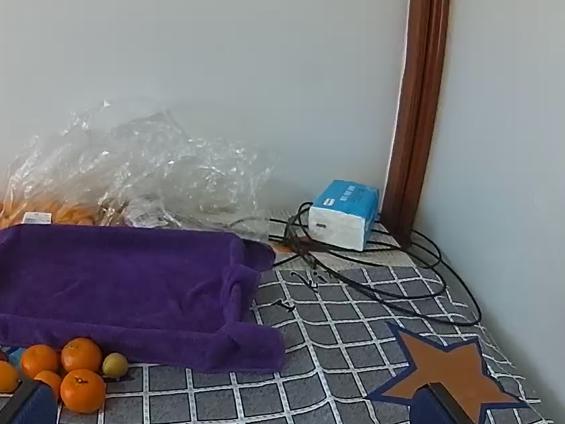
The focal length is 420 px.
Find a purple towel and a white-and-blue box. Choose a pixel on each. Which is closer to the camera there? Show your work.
Purple towel: at (167, 296), depth ≈ 48.8 cm
White-and-blue box: at (343, 215), depth ≈ 59.2 cm
Depths: 48.8 < 59.2
Closer to the camera: purple towel
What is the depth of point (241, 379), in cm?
39.4
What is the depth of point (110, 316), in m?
0.455
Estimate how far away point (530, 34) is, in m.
0.375
